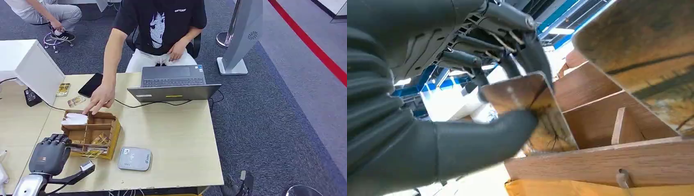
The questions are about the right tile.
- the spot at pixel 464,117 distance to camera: 0.961 meters
